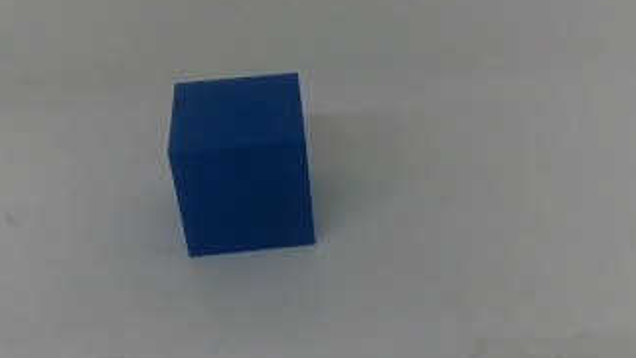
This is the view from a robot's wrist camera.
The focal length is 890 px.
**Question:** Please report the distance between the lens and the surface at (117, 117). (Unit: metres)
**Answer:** 0.447

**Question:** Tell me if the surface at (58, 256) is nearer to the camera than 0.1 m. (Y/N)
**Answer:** N

